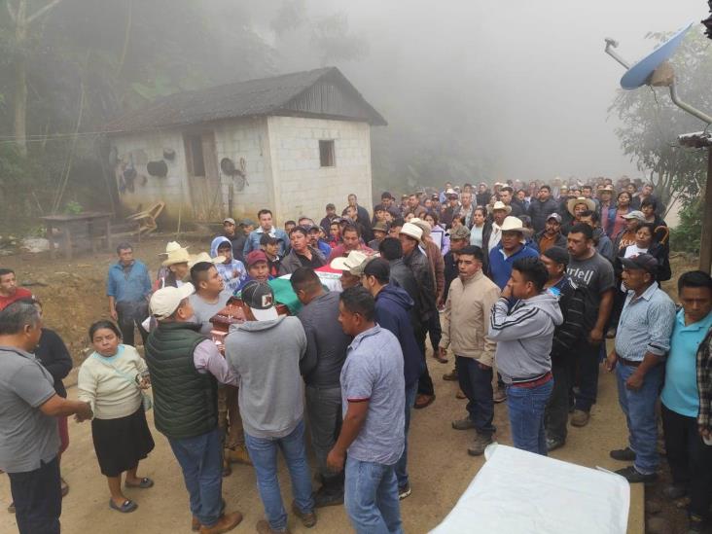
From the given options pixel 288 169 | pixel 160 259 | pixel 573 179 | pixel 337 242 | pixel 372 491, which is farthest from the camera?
pixel 573 179

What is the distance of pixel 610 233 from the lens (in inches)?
326

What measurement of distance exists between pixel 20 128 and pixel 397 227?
15.5m

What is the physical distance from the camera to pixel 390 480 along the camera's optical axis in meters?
2.81

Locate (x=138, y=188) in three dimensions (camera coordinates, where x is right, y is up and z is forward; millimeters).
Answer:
(-7838, 2841, 16250)

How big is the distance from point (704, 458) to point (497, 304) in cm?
162

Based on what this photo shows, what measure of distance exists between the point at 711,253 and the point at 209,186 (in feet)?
44.1

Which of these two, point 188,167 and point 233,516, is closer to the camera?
point 233,516

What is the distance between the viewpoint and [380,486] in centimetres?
284

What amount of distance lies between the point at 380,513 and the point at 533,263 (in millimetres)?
1850

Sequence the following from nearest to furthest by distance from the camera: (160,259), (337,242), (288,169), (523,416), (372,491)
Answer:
(372,491)
(523,416)
(337,242)
(160,259)
(288,169)

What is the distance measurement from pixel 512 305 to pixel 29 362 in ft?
10.3

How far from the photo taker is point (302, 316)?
3.35m

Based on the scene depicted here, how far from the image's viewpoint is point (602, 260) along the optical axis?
13.4 ft

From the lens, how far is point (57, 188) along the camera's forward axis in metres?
16.4

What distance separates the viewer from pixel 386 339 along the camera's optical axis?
263cm

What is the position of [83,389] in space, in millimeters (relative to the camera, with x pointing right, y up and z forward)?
(-2025, -910, 3346)

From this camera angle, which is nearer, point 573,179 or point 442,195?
point 442,195

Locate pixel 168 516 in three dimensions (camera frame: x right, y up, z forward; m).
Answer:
(-1.49, -1.99, 3.60)

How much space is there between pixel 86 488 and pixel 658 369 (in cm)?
477

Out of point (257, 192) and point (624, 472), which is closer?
point (624, 472)

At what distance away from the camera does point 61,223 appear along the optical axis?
11.2 m

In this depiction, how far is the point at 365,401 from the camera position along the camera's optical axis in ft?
8.29
